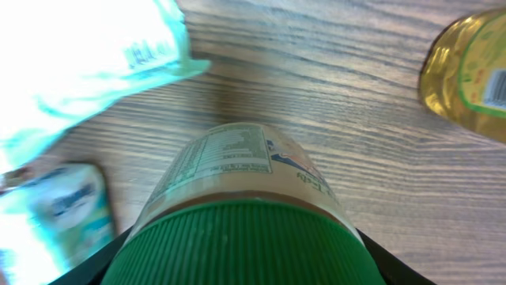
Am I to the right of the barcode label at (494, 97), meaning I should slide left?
no

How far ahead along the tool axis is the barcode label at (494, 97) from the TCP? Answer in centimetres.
~3.7 cm

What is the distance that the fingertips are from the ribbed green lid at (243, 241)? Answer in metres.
~0.045 m

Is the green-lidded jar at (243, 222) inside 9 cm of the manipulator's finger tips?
yes

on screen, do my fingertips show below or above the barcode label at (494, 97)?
below

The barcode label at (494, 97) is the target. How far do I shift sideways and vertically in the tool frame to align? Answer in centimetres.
right: 10.5 cm, up: 4.3 cm

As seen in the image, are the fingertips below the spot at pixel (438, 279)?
no

